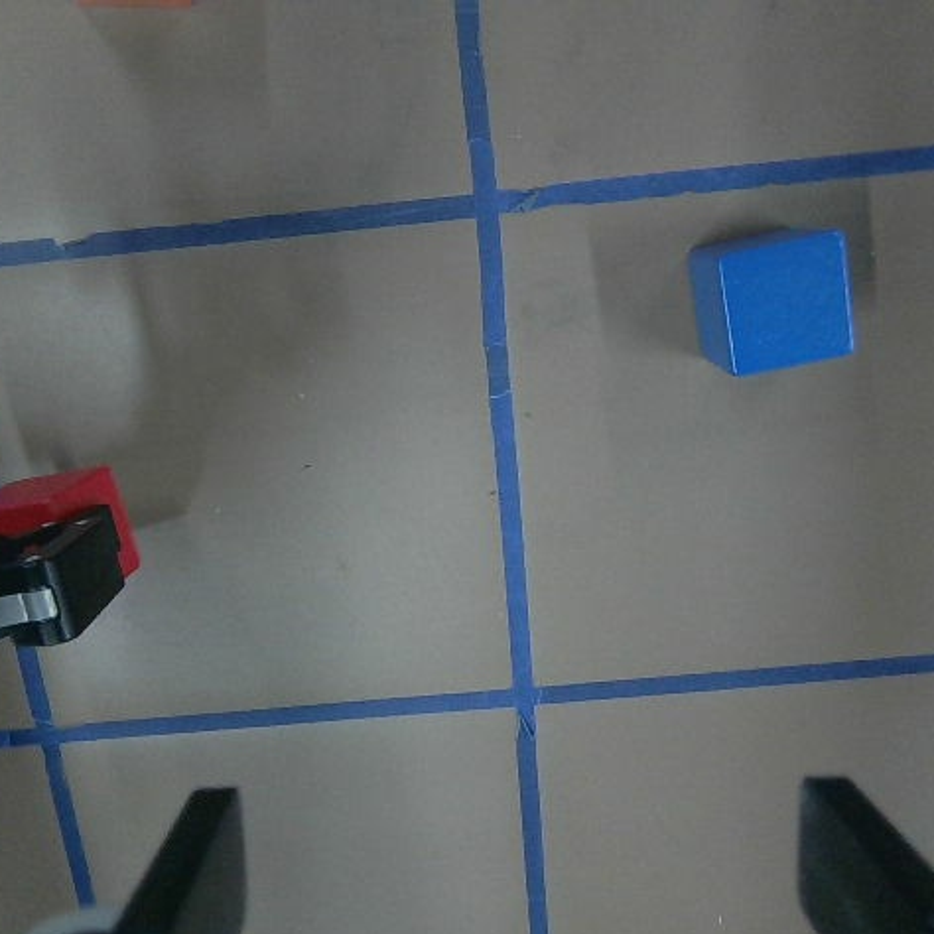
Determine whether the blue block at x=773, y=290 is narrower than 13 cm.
Yes
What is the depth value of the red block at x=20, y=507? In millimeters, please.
344 mm
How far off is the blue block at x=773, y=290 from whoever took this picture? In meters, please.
0.356 m
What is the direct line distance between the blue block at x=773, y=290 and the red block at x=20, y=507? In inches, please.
11.8 in
